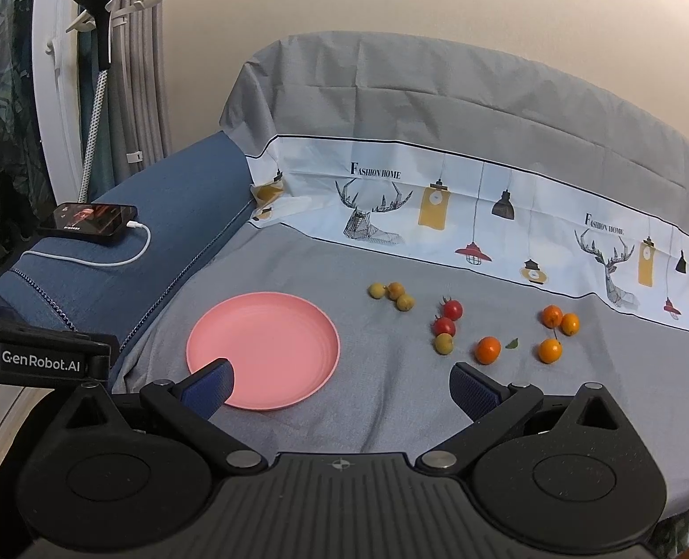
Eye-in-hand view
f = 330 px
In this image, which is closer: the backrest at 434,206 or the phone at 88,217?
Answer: the phone
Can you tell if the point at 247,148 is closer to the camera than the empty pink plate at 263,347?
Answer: nope
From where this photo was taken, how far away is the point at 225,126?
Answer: 74.2 cm
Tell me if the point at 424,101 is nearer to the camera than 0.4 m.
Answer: nope
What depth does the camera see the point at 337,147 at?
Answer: 72.7 cm
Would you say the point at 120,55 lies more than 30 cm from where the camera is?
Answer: yep
